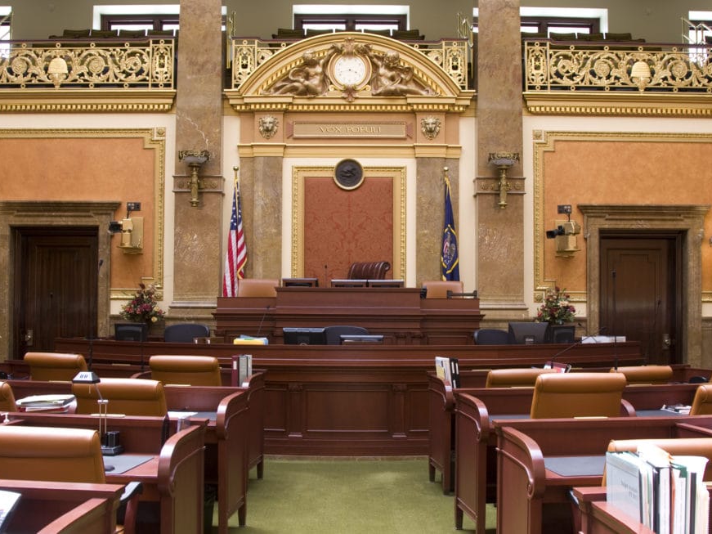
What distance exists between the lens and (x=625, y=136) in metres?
11.2

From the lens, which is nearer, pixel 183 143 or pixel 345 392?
pixel 345 392

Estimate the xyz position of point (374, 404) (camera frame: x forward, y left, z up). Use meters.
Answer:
(6.27, -0.17, -1.21)

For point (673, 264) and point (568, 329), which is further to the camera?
point (673, 264)

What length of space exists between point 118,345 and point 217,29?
232 inches

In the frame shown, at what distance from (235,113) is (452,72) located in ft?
11.5

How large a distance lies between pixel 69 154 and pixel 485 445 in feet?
30.2

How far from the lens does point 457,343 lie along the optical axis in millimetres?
8999

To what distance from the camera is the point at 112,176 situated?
1108cm

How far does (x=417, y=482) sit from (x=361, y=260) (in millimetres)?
5825

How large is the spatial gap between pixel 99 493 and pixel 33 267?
1007 centimetres

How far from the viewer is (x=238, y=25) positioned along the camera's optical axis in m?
13.4

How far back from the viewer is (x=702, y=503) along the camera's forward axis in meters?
2.06

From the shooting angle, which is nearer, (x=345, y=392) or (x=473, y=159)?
(x=345, y=392)

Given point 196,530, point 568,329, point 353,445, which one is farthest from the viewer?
point 568,329

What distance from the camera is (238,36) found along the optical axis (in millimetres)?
11909

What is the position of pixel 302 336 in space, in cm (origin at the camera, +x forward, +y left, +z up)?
(715, 54, -70)

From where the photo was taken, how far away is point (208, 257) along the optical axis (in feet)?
35.5

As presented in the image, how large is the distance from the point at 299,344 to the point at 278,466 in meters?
1.22

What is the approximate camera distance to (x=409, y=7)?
1363 centimetres

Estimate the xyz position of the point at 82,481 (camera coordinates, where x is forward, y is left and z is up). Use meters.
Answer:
(2.51, 0.97, -0.76)

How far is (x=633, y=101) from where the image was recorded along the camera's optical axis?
11181 mm

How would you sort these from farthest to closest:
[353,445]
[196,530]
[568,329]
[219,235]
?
[219,235]
[568,329]
[353,445]
[196,530]
